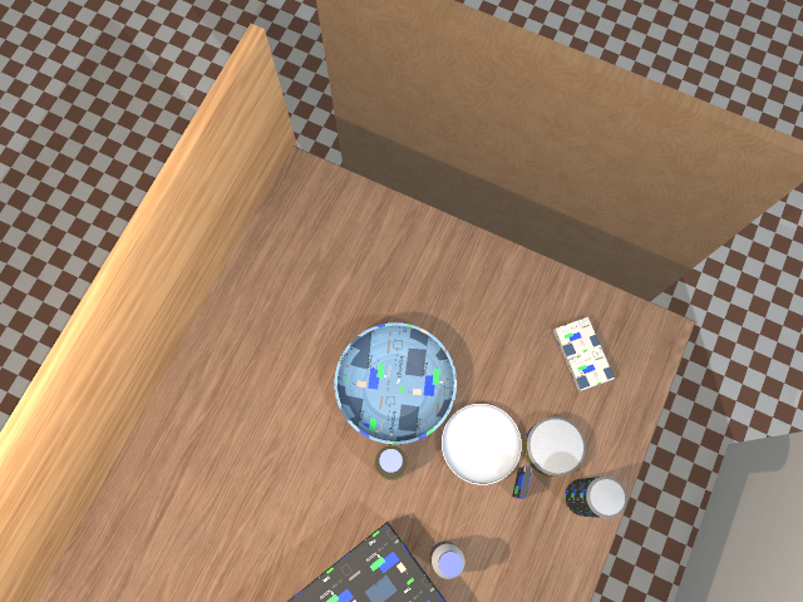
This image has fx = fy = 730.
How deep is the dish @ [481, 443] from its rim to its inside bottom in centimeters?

Approx. 1.8 cm

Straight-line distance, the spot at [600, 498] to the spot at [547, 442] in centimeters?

Approx. 13.4 cm

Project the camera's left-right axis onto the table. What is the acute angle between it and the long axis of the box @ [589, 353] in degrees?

Approx. 71 degrees

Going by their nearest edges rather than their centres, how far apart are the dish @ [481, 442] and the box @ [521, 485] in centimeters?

Approx. 0.6 cm

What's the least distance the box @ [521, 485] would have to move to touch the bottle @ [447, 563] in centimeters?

Approx. 10.9 cm

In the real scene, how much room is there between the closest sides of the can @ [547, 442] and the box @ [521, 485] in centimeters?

Approx. 1.1 cm

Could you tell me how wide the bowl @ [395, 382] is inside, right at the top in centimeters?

Approx. 16.9 cm

